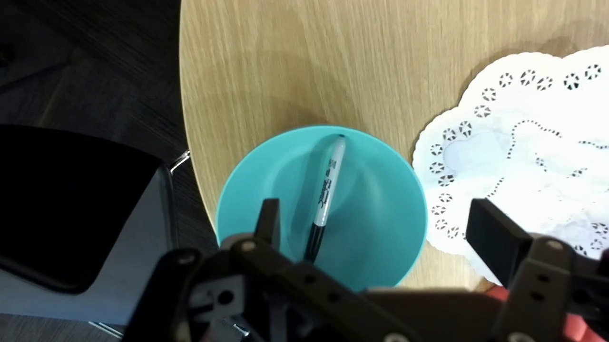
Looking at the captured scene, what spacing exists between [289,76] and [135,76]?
33.59 inches

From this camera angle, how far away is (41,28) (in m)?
0.931

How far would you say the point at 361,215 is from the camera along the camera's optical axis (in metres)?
0.345

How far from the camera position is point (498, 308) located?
0.289ft

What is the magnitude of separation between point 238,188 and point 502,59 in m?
0.250

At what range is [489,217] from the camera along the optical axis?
140 millimetres

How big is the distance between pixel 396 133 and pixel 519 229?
20.8cm

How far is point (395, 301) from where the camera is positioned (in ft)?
0.302

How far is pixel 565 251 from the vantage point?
0.112 metres

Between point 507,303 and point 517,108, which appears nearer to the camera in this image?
point 507,303

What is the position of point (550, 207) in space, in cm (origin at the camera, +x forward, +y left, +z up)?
(34.5, -24.0, -3.5)

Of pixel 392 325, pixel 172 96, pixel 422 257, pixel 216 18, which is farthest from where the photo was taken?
pixel 172 96

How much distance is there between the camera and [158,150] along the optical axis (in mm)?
1070

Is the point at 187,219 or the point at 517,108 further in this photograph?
the point at 187,219

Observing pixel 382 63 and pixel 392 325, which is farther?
pixel 382 63

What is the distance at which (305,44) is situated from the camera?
0.299 m

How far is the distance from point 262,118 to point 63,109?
96.2 cm

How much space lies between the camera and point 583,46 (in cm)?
30.4

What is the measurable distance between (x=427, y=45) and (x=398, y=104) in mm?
55

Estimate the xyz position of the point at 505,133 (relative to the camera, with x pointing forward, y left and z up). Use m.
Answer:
(0.324, -0.183, 0.036)

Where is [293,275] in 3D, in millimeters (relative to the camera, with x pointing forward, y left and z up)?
(93, 4, -28)

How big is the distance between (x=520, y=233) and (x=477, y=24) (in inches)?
9.26

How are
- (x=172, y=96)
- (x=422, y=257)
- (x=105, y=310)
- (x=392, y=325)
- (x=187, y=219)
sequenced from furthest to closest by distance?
(x=187, y=219) → (x=172, y=96) → (x=105, y=310) → (x=422, y=257) → (x=392, y=325)
